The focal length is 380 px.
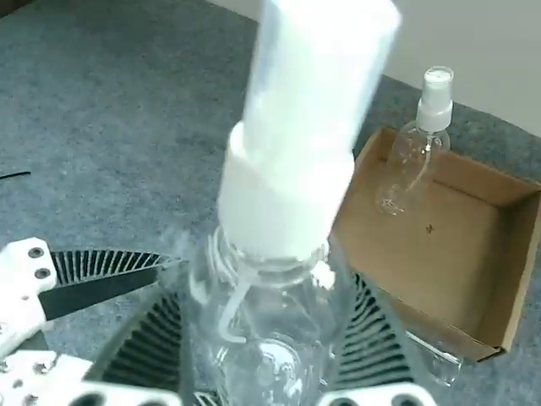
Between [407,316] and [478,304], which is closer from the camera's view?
[407,316]

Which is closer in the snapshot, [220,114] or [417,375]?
[417,375]

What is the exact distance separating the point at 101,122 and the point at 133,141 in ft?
0.16

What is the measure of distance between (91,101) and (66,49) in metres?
0.11

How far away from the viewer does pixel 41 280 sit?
0.456 ft

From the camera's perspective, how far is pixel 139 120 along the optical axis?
16.54 inches

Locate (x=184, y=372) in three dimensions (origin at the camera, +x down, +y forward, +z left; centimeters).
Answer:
(3.9, 8.7, 2.2)

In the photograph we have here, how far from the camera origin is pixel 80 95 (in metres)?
0.44

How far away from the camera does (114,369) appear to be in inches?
3.15

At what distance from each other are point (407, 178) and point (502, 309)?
12.3 centimetres

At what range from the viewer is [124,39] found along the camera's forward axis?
50.2cm

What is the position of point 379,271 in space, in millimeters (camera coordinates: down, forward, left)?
(58, 321, -84)

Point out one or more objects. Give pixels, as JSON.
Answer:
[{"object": "clear bottle", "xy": [275, 314]}]

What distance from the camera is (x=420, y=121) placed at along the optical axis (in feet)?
0.88

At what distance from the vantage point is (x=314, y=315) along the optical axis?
101 mm

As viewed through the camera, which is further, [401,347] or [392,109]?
[392,109]

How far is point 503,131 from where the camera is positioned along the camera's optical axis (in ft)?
1.35

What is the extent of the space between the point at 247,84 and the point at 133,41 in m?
0.17
